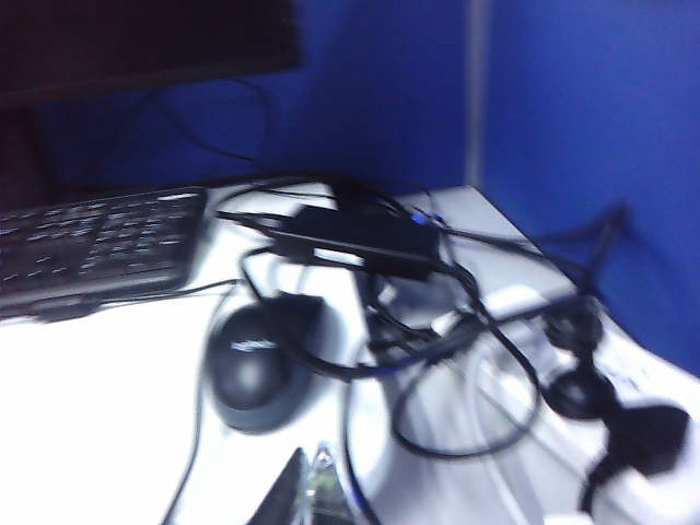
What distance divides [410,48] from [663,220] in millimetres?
367

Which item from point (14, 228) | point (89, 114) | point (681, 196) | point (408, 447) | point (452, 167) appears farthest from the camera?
point (452, 167)

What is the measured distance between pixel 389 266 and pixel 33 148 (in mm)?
379

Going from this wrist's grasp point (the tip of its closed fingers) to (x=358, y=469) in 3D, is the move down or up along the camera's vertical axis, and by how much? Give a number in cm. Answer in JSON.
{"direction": "down", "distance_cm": 5.6}

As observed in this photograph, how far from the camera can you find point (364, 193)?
0.617 m

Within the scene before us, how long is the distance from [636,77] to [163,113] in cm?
47.6

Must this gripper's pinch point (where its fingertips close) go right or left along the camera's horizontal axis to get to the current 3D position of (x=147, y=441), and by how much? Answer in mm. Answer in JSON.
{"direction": "left", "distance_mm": 98}

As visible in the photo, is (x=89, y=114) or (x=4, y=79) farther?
(x=89, y=114)

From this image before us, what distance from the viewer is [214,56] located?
0.423m

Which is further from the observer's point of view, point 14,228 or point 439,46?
point 439,46

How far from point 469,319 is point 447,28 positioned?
1.296ft

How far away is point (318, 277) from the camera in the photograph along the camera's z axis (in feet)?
1.248

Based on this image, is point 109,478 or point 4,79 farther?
point 4,79

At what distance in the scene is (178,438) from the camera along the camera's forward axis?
25.4cm

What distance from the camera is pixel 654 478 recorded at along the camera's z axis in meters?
0.229

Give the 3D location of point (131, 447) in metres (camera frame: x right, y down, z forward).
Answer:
(-0.113, 0.095, 0.253)

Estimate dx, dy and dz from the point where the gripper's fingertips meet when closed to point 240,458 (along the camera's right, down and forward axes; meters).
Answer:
(-0.046, 0.057, 0.141)

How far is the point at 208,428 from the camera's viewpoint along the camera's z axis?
257mm

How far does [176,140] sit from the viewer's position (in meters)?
0.592

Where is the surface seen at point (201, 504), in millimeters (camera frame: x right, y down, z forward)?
(-68, 107, 219)

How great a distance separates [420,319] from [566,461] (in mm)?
158

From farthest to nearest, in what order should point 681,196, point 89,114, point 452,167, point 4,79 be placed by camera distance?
point 452,167, point 89,114, point 4,79, point 681,196

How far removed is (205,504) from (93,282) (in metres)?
0.227

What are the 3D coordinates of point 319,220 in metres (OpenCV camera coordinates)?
(-0.030, -0.034, 0.411)

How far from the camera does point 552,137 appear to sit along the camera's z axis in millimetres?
450

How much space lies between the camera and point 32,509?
0.227m

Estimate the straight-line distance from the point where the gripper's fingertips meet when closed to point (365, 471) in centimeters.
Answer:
14.0
